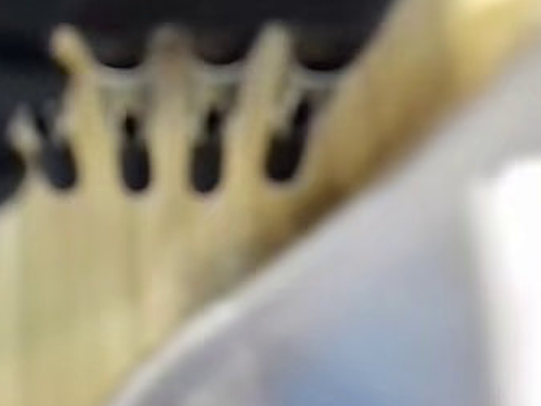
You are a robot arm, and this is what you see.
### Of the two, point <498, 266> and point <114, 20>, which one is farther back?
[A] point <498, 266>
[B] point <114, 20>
A

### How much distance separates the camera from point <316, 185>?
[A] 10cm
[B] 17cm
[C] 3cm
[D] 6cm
B

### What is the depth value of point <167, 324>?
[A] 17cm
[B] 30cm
A

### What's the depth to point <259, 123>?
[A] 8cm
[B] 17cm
B

